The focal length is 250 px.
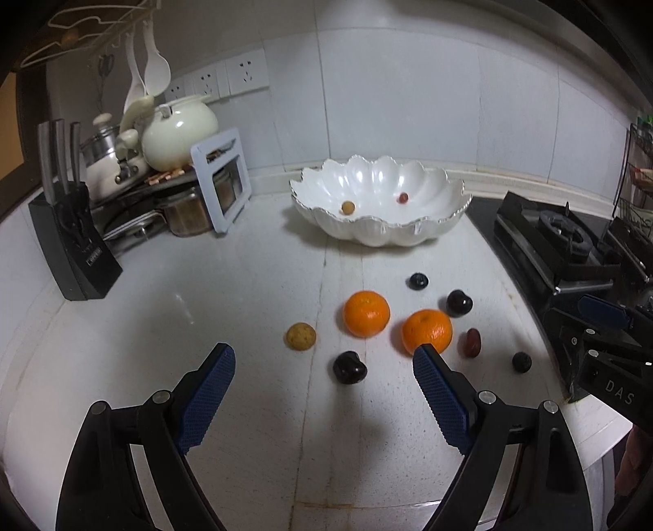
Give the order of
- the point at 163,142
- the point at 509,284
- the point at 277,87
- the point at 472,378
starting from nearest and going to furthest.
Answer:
the point at 472,378 → the point at 509,284 → the point at 163,142 → the point at 277,87

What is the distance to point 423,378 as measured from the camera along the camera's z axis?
0.319ft

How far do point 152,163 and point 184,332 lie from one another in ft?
1.073

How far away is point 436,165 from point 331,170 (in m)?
0.241

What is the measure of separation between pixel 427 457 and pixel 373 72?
1.899ft

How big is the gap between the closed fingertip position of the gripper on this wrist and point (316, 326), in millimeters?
125

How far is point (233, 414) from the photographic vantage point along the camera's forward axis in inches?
7.29

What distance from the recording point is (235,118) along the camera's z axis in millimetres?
439

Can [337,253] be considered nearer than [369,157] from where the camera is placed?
Yes

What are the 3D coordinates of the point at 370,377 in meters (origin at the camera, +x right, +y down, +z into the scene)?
(0.041, 0.088, 0.204)

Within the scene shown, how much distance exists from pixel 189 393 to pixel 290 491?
0.134 m

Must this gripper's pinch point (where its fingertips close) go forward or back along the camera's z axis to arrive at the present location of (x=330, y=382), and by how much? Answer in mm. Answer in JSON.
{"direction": "forward", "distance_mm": 74}

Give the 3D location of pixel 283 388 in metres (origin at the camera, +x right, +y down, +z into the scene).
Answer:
(-0.035, 0.098, 0.204)

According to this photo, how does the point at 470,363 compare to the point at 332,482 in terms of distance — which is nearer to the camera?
the point at 332,482

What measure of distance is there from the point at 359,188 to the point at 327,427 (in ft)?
1.364

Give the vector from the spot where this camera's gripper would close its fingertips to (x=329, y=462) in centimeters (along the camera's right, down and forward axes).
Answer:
(0.5, 10.4, 2.0)

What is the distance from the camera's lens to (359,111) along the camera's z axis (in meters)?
0.422

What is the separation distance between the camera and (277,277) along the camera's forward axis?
319mm

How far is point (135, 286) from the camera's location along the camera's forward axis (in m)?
0.340

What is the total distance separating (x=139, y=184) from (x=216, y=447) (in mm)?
464

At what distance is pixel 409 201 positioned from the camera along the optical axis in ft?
1.412

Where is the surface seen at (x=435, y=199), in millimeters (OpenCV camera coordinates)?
(200, -138, 403)

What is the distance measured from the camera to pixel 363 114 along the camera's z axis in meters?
0.426

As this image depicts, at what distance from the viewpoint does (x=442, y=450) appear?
14.3cm

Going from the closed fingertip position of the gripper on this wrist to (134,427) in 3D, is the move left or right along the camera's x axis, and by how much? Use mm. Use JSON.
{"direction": "left", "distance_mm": 62}

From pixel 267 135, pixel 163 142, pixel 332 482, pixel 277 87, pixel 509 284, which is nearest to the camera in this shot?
pixel 332 482

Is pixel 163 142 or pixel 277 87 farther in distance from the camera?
pixel 277 87
